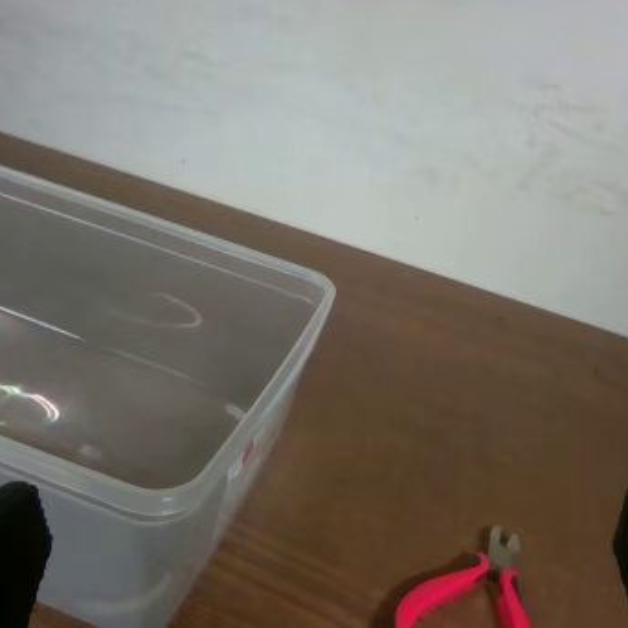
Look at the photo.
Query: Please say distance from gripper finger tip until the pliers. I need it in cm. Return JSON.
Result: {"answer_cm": 22}
